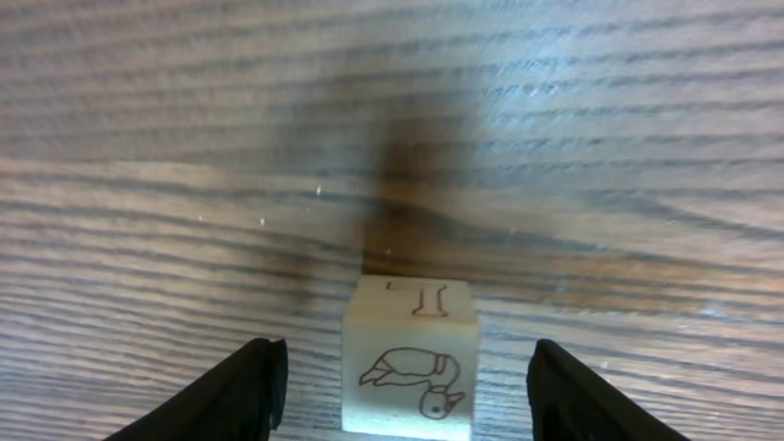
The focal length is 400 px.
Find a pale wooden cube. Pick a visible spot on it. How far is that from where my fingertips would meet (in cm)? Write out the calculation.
Where the fingertips would meet: at (388, 362), depth ~ 9.5 cm
Pale wooden cube: at (409, 319), depth ~ 8.9 cm
Ahead = object depth - fingertip depth = 8.9 - 9.5 = -0.6 cm
Right of the fingertips ~ 0.5 cm
Down from the fingertips ~ -1.2 cm
Total distance = sqrt(ahead**2 + right**2 + down**2) = sqrt((-0.6)**2 + 0.5**2 + (-1.2)**2) = 1.4 cm
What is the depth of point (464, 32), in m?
0.101
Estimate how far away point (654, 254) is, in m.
0.108
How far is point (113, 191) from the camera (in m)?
0.118
